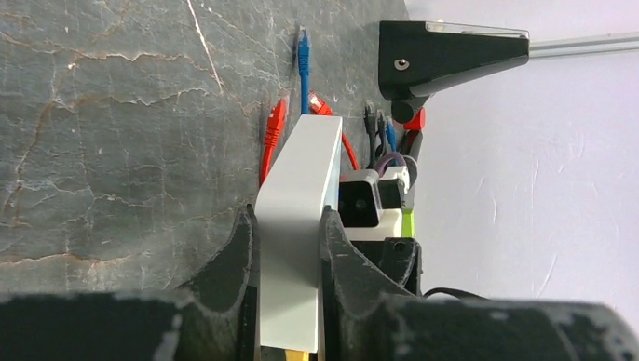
The camera is separated from the spot at <40, 152> by 15cm.
The distance from the camera to the spot at <492, 60> is 56cm.
A straight line from the spot at <129, 140> to the spot at <55, 221> would be 5cm long.
The distance between the lens and the spot at <550, 277> is 80cm.
The vector from the spot at <303, 310> to the spot at <492, 60> has a length of 52cm.
